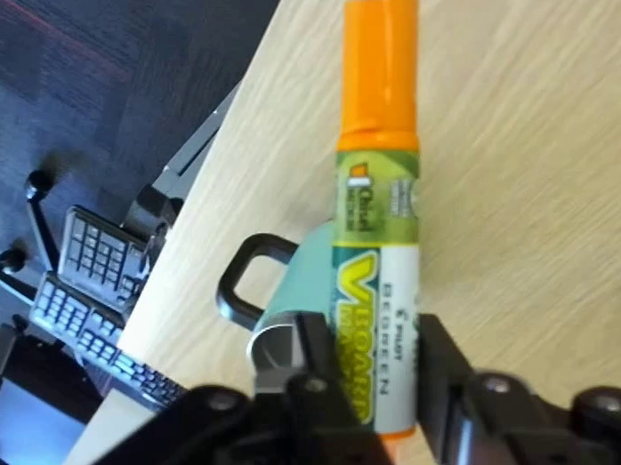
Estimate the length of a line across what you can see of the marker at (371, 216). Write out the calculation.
Physical size ≈ 1.9 cm
Opposite edges: (333, 216), (416, 217)
Size in pixels = sqrt((416 - 333)^2 + (217 - 216)^2) = 83 px
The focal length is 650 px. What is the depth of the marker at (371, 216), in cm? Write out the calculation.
Depth = focal length * physical size / size in pixels = 650 * 1.9 / 83 = 14.9 cm
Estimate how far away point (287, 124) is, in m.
0.428
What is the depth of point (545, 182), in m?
0.388
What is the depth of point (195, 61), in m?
1.321
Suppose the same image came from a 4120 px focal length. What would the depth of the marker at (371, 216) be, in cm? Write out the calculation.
Depth = focal length * physical size / size in pixels = 4120 * 1.9 / 83 = 94.3 cm
